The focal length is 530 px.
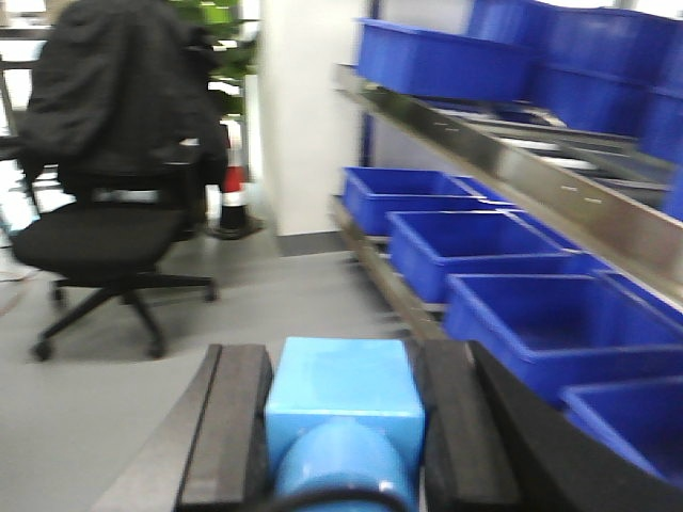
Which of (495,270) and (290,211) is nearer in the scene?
(495,270)

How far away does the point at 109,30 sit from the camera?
160.3 centimetres

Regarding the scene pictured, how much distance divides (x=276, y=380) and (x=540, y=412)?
0.050 m

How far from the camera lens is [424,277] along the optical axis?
1459 mm

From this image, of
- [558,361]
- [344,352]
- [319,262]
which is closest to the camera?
[344,352]

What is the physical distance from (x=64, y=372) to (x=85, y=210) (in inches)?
22.67

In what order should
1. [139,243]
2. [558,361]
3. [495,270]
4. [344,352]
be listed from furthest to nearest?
[139,243], [495,270], [558,361], [344,352]

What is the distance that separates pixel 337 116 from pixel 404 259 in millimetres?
930

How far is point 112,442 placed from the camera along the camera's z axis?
1604 millimetres

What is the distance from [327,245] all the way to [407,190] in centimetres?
61.3

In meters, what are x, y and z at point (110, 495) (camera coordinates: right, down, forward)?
(-0.034, 0.039, 0.080)

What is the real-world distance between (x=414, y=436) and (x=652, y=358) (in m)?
1.143

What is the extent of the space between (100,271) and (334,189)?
1075 mm

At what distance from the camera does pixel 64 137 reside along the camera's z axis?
1.606m

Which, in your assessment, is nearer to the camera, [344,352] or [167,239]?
[344,352]

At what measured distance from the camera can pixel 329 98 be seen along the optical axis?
2170 millimetres

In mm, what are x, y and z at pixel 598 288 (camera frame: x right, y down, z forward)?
(631, 123, 1296)

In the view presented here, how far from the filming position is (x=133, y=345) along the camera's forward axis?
2.030m

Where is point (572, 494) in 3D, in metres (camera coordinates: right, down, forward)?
(0.029, 0.032, 0.066)

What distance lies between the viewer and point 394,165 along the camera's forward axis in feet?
7.560

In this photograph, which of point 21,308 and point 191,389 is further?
point 21,308

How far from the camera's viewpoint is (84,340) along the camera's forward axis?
6.707 ft

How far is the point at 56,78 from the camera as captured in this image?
1.592m
